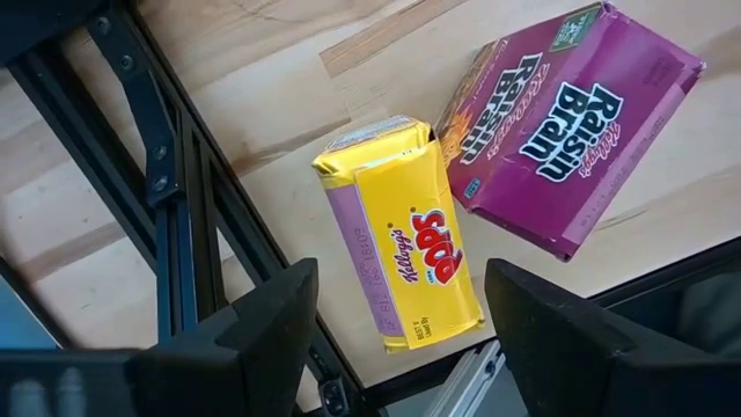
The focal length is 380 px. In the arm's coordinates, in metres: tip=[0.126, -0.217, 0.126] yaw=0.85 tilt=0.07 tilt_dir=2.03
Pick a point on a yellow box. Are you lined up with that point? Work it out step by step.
Yellow box: at (398, 250)
Going straight down, the gripper lands at: (401, 250)
Error right in the image ≈ -0.001 m
Error up in the image ≈ -0.001 m
Image right, in the arm's axes = (cos(yaw), sin(yaw)) = (cos(0.85), sin(0.85)) = (0.660, 0.751)
Image up, in the arm's axes = (-sin(yaw), cos(yaw)) = (-0.751, 0.660)
Move = error right × image right + error up × image up = -0.001 × (0.660, 0.751) + (-0.001) × (-0.751, 0.660) = (0.000, -0.001) m
New position = tip + move = (0.126, -0.217) + (0.000, -0.001) = (0.126, -0.218) m
Length of the move = √(0.000² + (-0.001)²) = 0.001 m
Lined up (within 0.02 m)? 0.001 < 0.02, so yes
